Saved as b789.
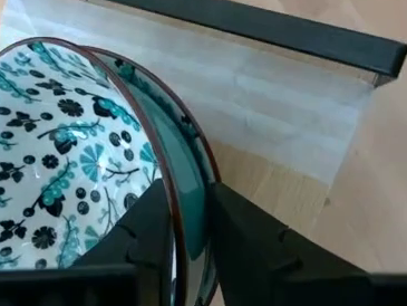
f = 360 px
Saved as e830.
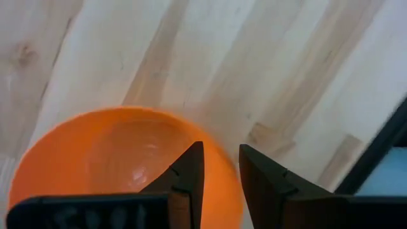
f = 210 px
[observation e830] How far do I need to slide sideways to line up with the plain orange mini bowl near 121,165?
left: 0.07 m

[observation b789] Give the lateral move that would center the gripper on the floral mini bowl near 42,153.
left: 0.06 m

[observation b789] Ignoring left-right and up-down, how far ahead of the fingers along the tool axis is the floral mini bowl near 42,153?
about 0.05 m

